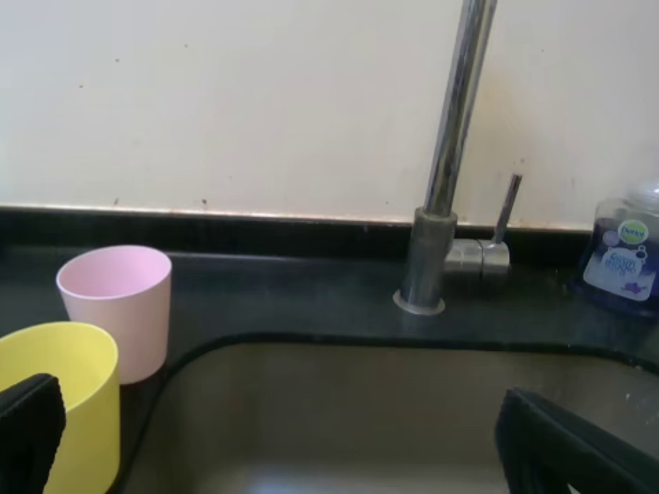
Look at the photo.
Operator: With the camera's leftward direction counted as positive, is the sideways correction the gripper needs to line up with the pink cup at 114,280 positive or negative?
[A] positive [B] negative
Robot: A
Operator: Once the picture is rotated 180 degrees, which would have the larger top-origin y pixel value, the yellow cup at 65,350 or the faucet at 441,254?
[A] the yellow cup [B] the faucet
Robot: B
Operator: If a robot mixed up left and right and fetched what it thought was the left one of the pink cup at 114,280 and the faucet at 441,254 in this image, which would it bring, the faucet at 441,254 or the pink cup at 114,280?
[A] the faucet [B] the pink cup
Robot: A
Operator: In the horizontal range covered by the faucet at 441,254 and the yellow cup at 65,350, is the faucet at 441,254 at the left or right end?
[A] right [B] left
Robot: A
Operator: Which direction, right or left, would a camera pan that heads toward the yellow cup at 65,350?
[A] right [B] left
Robot: B
Operator: Does the faucet at 441,254 miss out on being the less distant of it and the yellow cup at 65,350 from the lens?
[A] no [B] yes
Robot: B
